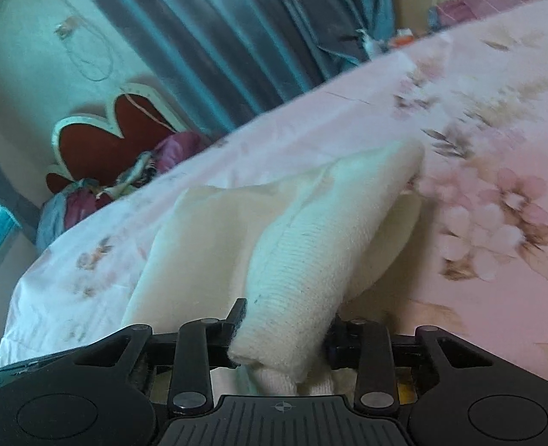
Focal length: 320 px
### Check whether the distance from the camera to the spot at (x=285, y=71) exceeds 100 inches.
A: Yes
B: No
B

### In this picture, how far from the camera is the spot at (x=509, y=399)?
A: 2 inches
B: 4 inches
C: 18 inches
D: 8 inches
A

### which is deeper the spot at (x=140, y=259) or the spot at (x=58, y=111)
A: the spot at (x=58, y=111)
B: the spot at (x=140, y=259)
A

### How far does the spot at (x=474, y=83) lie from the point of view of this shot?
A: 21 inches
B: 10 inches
B

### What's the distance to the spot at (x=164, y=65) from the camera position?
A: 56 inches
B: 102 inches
A

